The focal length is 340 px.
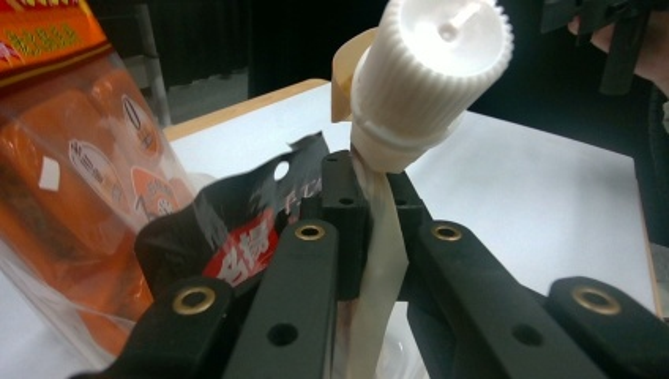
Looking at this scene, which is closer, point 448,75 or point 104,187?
point 448,75

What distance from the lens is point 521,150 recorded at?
49.4 centimetres

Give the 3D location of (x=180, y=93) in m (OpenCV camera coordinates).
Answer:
(-1.049, -0.654, 2.325)

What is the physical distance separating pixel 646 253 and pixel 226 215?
404 millimetres

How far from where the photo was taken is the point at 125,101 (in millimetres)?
185

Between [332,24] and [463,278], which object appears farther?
[332,24]

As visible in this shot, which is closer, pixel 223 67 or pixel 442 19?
pixel 442 19

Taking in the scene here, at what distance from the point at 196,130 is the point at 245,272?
0.407m

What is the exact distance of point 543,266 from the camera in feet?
0.999

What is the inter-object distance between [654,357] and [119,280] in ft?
0.508

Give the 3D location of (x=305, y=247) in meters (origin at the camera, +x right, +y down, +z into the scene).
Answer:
(-0.006, 0.012, 0.071)

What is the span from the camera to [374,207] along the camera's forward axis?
3.53 inches

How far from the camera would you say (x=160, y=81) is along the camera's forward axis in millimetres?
1762

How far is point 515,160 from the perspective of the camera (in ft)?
1.537

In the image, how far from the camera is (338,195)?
0.298ft

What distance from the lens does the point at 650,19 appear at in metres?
0.317

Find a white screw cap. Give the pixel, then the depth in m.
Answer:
(429,71), 0.062 m

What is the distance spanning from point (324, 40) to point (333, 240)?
134.6cm
